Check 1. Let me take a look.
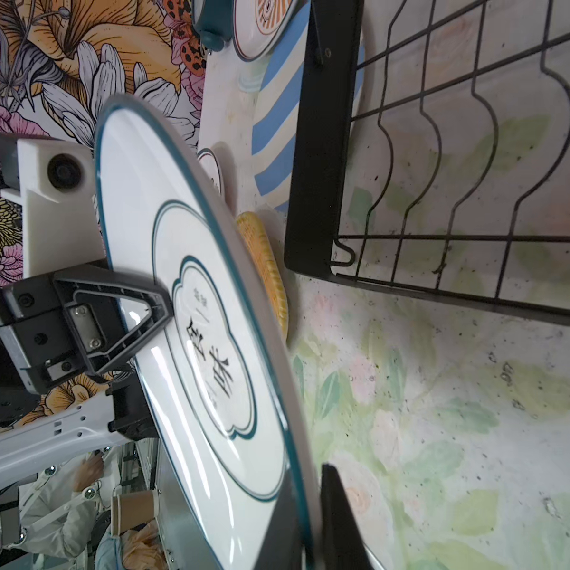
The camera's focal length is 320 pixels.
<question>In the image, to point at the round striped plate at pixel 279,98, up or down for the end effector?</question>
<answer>Go up to aim at the round striped plate at pixel 279,98.</answer>
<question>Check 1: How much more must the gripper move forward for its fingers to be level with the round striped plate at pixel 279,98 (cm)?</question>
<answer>39.3 centimetres from the fingertips.</answer>
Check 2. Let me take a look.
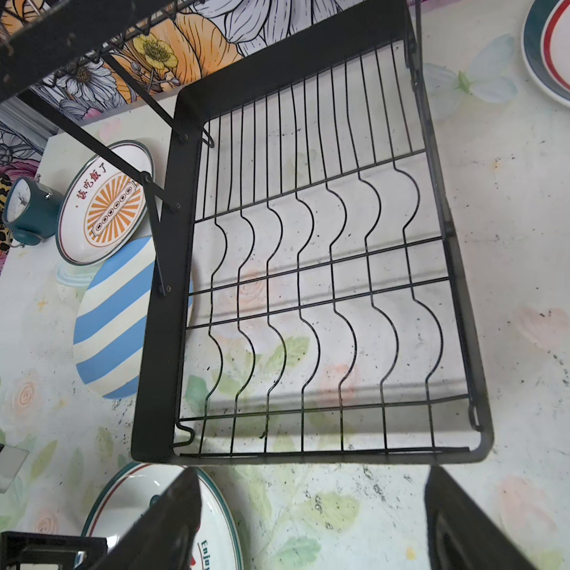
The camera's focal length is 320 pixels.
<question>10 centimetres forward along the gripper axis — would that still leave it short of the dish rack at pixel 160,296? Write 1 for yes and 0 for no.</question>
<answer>1</answer>
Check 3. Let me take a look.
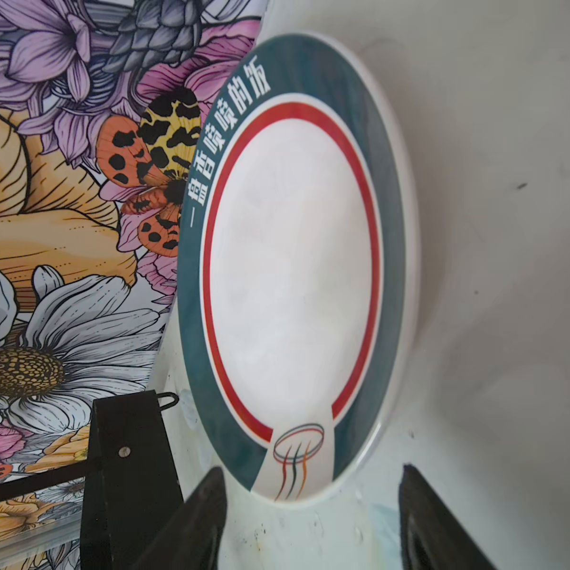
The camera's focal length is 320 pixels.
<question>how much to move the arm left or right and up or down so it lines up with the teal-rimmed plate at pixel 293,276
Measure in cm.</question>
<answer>The move is 0.7 centimetres left and 2.6 centimetres up.</answer>
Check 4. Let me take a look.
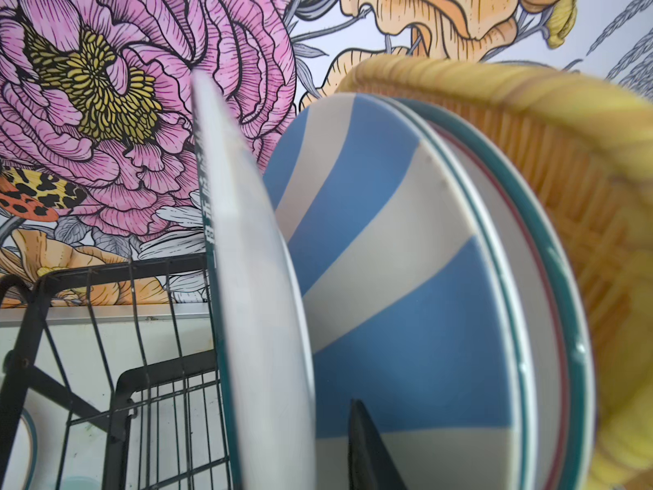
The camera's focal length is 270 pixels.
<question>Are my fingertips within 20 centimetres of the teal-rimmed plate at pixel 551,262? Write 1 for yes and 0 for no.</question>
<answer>1</answer>
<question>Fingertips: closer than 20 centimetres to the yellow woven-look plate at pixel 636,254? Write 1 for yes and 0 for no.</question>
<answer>1</answer>
